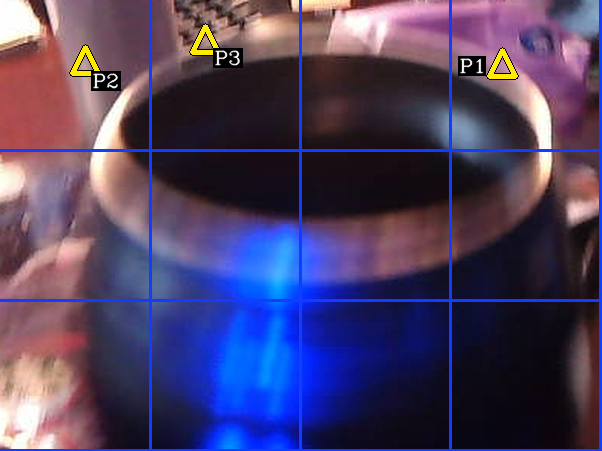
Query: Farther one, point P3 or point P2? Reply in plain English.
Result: Point P3 is further away.
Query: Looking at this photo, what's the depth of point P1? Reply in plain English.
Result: 37.9 cm, roughly.
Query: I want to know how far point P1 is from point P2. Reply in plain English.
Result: ~23.4 cm
